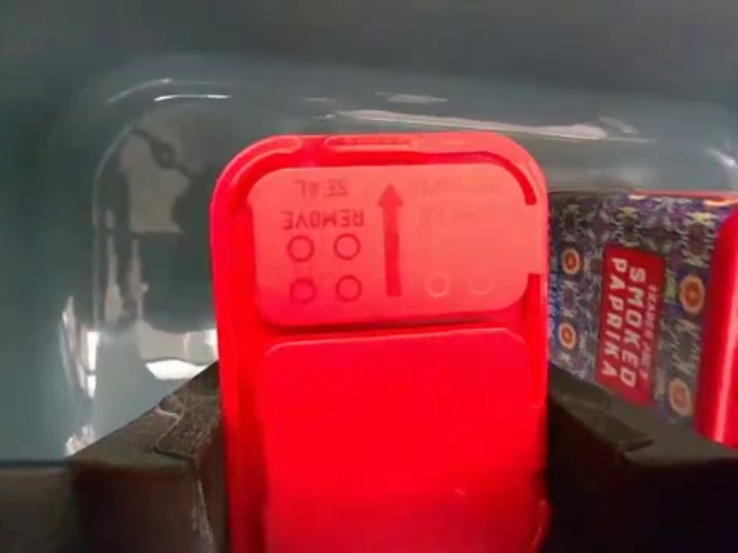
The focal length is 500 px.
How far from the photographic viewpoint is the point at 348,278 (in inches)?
2.69

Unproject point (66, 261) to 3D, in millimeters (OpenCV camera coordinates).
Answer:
(-92, -4, 146)

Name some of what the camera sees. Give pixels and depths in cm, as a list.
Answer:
- red flip cap (377,248): 6.9 cm
- red boxy spice container (385,386): 7.0 cm

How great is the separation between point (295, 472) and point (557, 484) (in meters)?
0.038

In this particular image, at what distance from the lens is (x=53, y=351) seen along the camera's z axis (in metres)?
0.147

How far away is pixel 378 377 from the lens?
6.9 cm

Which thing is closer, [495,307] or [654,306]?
[495,307]

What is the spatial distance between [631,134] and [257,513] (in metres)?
0.167

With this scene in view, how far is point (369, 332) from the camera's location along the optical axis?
0.230 ft

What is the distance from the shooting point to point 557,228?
161 mm

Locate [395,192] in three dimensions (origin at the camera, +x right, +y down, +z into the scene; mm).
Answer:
(4, -12, 70)

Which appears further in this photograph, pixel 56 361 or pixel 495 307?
pixel 56 361

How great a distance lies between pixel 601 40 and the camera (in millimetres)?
158

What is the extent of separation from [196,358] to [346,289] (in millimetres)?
111

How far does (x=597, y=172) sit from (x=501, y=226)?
4.73 inches

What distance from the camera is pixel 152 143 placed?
148mm

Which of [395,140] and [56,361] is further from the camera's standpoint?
[56,361]

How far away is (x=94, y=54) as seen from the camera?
0.134 metres
